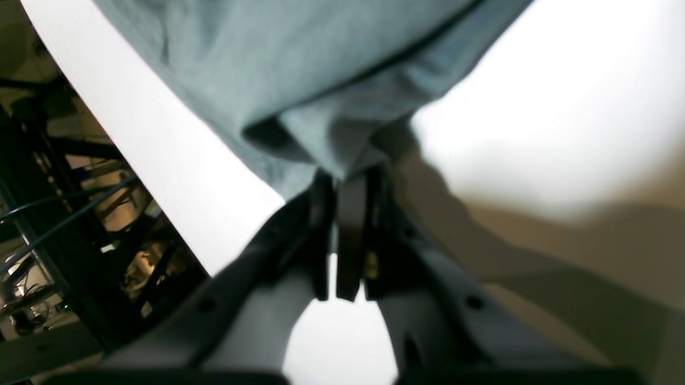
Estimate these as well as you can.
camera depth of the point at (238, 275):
7.1 cm
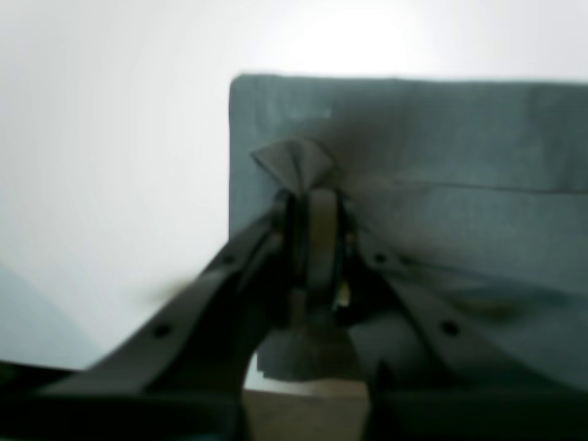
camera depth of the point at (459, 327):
6.4 cm
